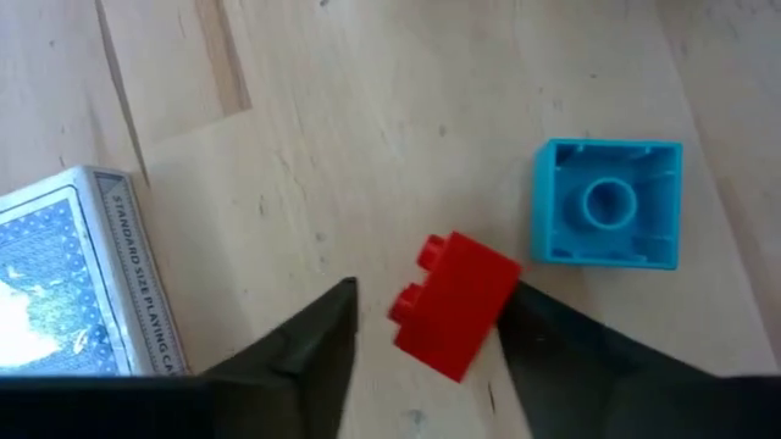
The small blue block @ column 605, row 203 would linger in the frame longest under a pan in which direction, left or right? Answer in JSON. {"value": "right"}
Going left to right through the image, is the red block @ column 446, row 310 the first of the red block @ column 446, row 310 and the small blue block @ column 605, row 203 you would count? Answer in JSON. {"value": "yes"}
